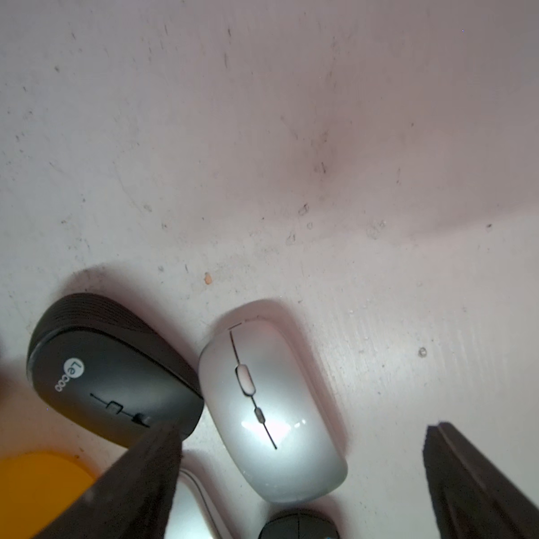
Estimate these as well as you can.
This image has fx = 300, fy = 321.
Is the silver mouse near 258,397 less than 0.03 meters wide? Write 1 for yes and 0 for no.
0

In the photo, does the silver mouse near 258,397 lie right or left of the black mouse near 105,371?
right

